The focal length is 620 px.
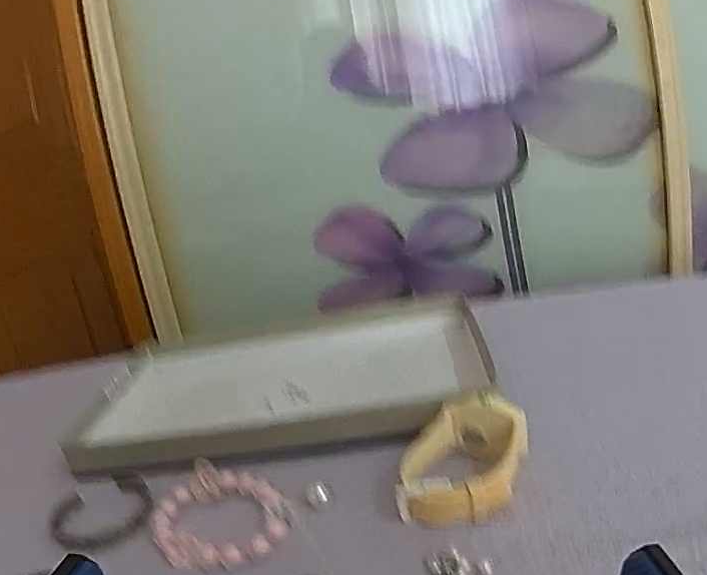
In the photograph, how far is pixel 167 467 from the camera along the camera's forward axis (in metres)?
0.379

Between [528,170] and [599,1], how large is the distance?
11.49 inches

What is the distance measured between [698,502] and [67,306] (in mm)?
1609

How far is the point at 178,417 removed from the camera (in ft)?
1.481

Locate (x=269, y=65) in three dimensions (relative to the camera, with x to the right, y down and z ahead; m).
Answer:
(-0.121, -0.327, 0.860)

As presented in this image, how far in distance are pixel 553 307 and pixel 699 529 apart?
0.330m

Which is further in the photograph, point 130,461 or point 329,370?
point 329,370

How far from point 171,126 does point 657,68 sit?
73.5 centimetres

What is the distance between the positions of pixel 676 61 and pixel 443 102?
37.3 centimetres

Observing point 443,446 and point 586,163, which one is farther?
point 586,163

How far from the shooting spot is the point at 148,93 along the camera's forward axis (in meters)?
0.877

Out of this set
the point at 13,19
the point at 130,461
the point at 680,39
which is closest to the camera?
the point at 130,461

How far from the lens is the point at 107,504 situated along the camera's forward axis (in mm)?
350

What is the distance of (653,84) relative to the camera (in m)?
0.831

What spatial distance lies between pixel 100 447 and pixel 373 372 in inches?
8.31

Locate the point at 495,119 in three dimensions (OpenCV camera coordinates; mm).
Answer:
(204, -249, 865)

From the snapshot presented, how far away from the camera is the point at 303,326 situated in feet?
1.813

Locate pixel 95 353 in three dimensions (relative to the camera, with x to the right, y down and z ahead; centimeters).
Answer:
(-70.5, 16.3, 157.9)

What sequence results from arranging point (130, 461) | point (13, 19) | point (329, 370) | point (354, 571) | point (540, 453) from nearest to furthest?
1. point (354, 571)
2. point (540, 453)
3. point (130, 461)
4. point (329, 370)
5. point (13, 19)

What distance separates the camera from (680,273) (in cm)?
89.3

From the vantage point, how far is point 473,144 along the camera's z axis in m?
0.877

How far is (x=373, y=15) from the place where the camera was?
0.832m
